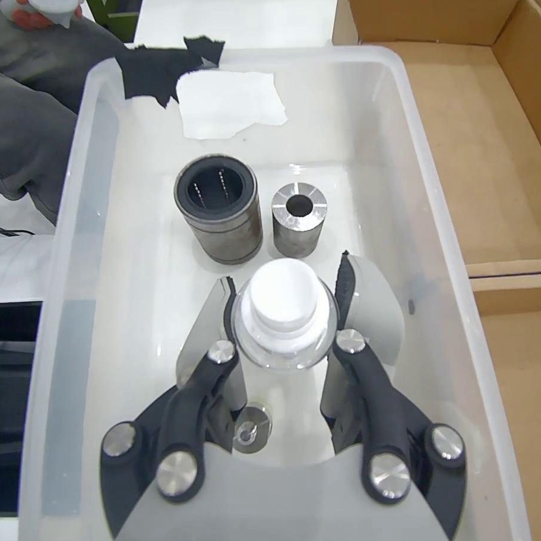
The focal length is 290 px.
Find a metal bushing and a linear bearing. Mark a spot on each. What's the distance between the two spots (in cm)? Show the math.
Metal bushing: pixel (300, 220), depth ≈ 19.1 cm
Linear bearing: pixel (219, 215), depth ≈ 17.1 cm
Offset in the image plane ≈ 4.9 cm
Depth offset = 19.1 - 17.1 = 2.0 cm
Total distance = sqrt(offset in the image plane^2 + depth offset^2) = sqrt(4.9^2 + 2.0^2) = 5.3 cm
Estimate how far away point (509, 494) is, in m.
0.103
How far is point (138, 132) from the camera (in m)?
0.213
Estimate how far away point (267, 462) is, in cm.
19.2
